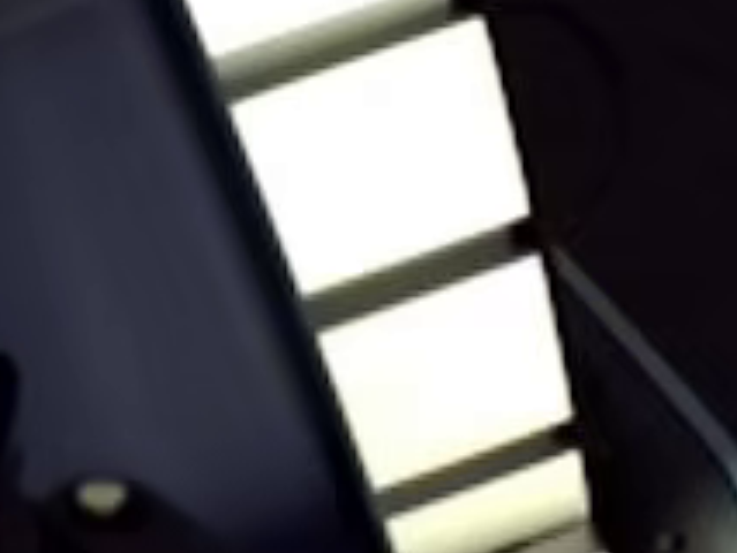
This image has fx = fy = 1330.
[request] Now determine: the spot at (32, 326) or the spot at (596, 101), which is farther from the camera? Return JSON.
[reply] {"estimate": "spot at (596, 101)"}
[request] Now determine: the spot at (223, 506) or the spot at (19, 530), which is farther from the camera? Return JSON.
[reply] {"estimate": "spot at (223, 506)"}
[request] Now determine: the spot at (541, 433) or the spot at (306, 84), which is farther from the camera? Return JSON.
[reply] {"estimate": "spot at (541, 433)"}
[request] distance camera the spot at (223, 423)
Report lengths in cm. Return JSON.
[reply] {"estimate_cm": 25.0}
